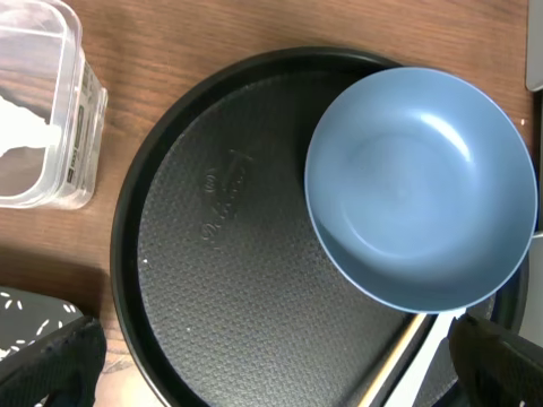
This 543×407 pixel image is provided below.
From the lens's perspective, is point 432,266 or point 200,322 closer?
point 200,322

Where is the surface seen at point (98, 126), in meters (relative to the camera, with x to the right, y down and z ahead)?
(-0.141, -0.063, 0.302)

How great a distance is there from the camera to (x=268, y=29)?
13.79 inches

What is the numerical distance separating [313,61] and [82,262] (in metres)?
0.265

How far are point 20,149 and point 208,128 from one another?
15.1cm

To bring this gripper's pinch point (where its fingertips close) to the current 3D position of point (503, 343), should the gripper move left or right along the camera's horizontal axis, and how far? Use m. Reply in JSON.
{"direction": "right", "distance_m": 0.048}

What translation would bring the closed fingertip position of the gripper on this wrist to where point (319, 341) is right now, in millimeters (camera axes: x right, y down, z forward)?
(40, 85, 219)

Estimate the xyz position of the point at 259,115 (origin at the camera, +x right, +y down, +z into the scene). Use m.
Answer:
(-0.011, -0.079, 0.334)

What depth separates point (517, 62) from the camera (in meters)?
0.380

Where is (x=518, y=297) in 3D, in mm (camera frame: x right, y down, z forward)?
(222, 85, 322)

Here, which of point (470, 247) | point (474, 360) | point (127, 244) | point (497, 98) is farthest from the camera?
point (497, 98)

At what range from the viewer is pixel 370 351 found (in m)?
0.318

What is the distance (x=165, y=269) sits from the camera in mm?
305

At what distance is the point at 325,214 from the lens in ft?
1.038

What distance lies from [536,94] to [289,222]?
0.299 m

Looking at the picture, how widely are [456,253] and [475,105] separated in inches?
5.21

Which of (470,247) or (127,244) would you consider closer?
(127,244)

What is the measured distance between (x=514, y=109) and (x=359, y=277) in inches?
9.92

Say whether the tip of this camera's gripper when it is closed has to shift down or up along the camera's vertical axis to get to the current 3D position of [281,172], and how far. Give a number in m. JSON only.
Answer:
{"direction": "up", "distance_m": 0.062}

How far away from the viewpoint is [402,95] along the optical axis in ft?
1.062

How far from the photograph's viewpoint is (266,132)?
333 mm

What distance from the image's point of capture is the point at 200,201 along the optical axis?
31.7cm

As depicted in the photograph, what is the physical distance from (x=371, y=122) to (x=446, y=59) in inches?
4.74

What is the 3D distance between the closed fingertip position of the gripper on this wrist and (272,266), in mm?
223

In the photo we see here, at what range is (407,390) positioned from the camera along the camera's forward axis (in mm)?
311

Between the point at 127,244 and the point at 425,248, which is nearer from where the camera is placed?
the point at 127,244

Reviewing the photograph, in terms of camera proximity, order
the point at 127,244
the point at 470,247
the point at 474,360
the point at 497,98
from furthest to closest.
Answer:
the point at 497,98
the point at 470,247
the point at 127,244
the point at 474,360
